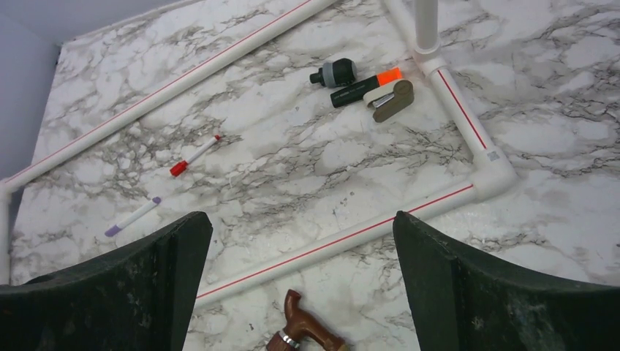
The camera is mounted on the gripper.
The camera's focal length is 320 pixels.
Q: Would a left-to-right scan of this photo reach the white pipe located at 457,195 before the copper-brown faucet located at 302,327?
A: No.
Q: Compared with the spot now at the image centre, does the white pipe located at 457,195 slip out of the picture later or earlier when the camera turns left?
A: Earlier.
